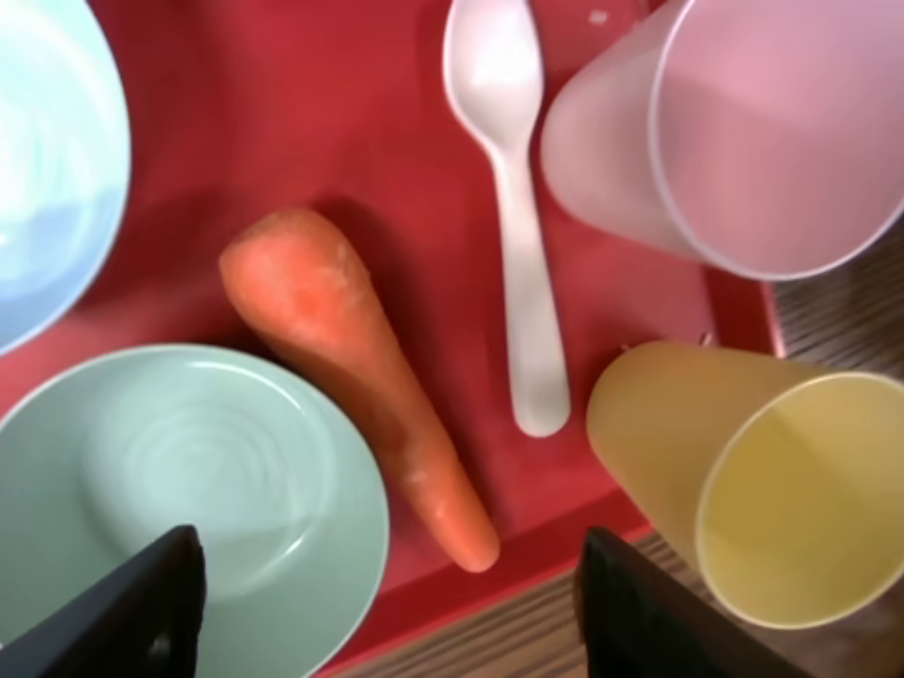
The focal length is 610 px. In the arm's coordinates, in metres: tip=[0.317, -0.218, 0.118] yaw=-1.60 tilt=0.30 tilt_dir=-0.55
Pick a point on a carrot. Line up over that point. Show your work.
Carrot: at (292, 270)
Where the gripper would land: (345, 391)
Error right in the picture ≈ -0.015 m
Error up in the picture ≈ 0.038 m
Picture right, in the arm's axes = (cos(yaw), sin(yaw)) = (cos(-1.60), sin(-1.60)) = (-0.029, -1.000)
Picture up, in the arm's axes = (-sin(yaw), cos(yaw)) = (1.000, -0.029)
Move = error right * picture right + error up * picture up = -0.015 * (-0.029, -1.000) + 0.038 * (1.000, -0.029) = (0.038, 0.014) m
New position = tip + move = (0.317, -0.218) + (0.038, 0.014) = (0.355, -0.204) m
Distance to move = sqrt(0.038^2 + 0.014^2) = 0.040 m
Lined up to begin with (within 0.02 m)? 0.040 >= 0.02, so no
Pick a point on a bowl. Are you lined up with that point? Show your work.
Bowl: at (172, 435)
Where the gripper would land: (345, 391)
Error right in the picture ≈ -0.057 m
Error up in the picture ≈ -0.023 m
Picture right, in the arm's axes = (cos(yaw), sin(yaw)) = (cos(-1.60), sin(-1.60)) = (-0.029, -1.000)
Picture up, in the arm's axes = (-sin(yaw), cos(yaw)) = (1.000, -0.029)
Move = error right * picture right + error up * picture up = -0.057 * (-0.029, -1.000) + (-0.023) * (1.000, -0.029) = (-0.021, 0.058) m
New position = tip + move = (0.317, -0.218) + (-0.021, 0.058) = (0.296, -0.160) m
Distance to move = sqrt((-0.021)^2 + 0.058^2) = 0.062 m
Lined up (within 0.02 m)? 0.062 >= 0.02, so no
